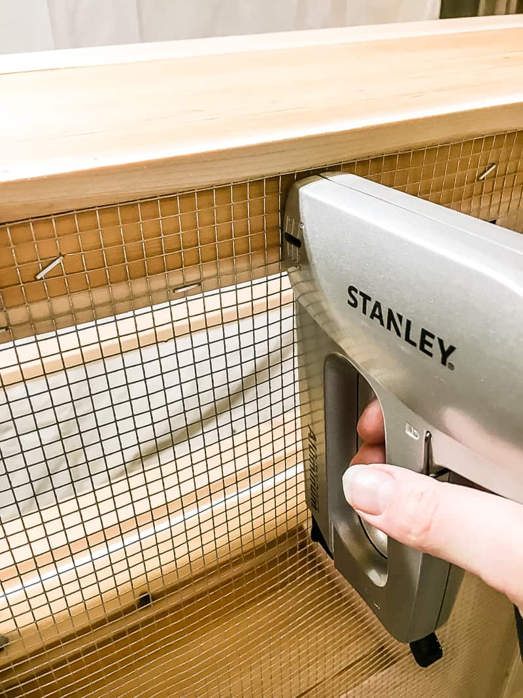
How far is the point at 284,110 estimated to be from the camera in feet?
1.07

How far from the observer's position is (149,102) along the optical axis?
1.15 ft

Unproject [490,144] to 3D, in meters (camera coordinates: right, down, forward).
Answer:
(0.14, -0.13, 0.37)

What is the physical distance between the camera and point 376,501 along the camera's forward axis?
29 centimetres

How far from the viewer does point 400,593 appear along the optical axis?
0.39 metres

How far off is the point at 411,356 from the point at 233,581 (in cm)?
30

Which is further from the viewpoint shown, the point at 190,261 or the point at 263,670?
the point at 263,670

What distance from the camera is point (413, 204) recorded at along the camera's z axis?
269mm

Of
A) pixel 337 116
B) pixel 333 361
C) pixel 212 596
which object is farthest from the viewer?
pixel 212 596

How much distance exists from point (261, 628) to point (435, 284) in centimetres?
41

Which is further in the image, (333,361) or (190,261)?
(333,361)

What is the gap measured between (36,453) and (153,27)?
0.88m

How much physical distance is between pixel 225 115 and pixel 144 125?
5 cm

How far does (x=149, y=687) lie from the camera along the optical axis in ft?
1.56

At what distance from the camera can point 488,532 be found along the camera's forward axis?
0.81ft

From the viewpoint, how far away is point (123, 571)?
1.35ft

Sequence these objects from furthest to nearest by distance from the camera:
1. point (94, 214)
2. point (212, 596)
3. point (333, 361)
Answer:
point (212, 596)
point (333, 361)
point (94, 214)

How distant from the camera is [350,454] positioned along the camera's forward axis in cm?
43

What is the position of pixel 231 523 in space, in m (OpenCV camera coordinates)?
(-0.02, 0.14, 0.47)

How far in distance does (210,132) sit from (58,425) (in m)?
0.17

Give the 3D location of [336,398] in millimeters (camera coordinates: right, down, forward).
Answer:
(50, 33, 402)

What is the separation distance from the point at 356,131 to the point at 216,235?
0.09m
